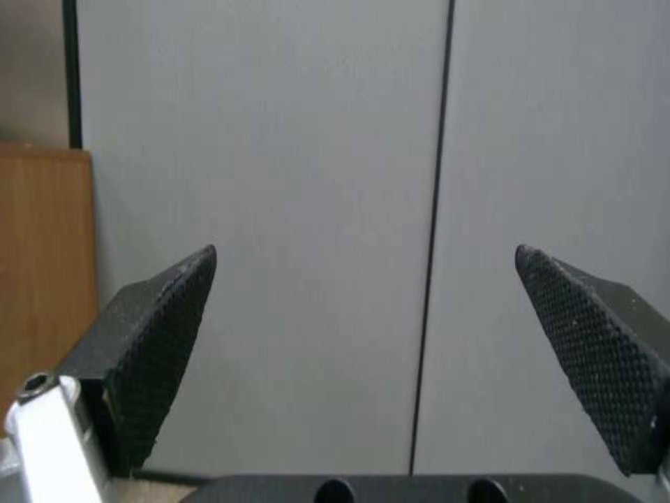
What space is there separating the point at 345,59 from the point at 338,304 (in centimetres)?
25.2

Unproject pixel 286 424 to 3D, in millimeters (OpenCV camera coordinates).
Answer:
(-81, 210, 551)

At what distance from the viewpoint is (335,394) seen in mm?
533

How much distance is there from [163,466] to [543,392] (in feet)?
2.049

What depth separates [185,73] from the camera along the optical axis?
18.06 inches

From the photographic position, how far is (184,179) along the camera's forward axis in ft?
1.596

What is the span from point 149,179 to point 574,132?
0.575m

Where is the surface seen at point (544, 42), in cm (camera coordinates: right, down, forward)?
(25.2, -18.9, 41.0)

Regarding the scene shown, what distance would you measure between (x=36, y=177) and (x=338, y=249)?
1.340 ft

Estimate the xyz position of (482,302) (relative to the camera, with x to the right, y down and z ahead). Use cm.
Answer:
(20.7, 5.5, 48.2)

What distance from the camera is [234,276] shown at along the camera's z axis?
1.670 ft

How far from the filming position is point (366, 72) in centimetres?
43.9

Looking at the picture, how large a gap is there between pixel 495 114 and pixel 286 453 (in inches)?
19.37

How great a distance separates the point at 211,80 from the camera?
0.458 m

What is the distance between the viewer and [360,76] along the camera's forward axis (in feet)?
1.443

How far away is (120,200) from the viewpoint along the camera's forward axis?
0.502 m

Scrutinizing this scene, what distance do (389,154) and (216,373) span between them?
368 mm

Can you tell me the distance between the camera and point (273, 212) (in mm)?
485
